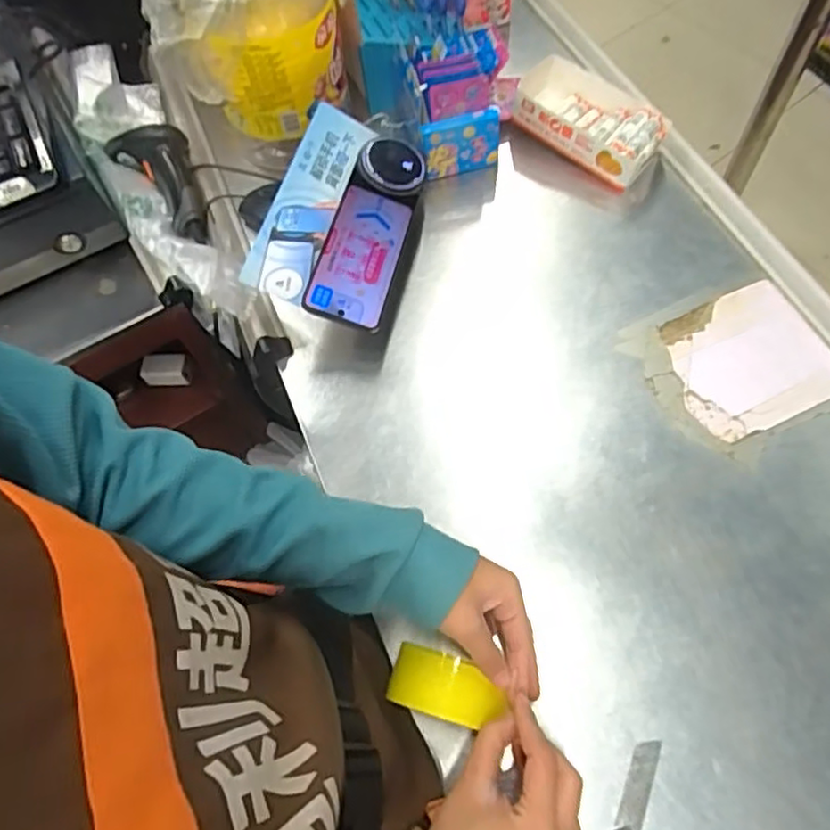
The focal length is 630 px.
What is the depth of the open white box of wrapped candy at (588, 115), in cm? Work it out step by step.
Opposite edges: (521, 77), (651, 159)
Actual span ≈ 18.0 cm
Span in pixels = √((651 - 521)² + (159 - 77)²) = 154 px
Distance from the camera = focal length × actual span / span in pixels = 630 × 18.0 / 154 = 73.6 cm
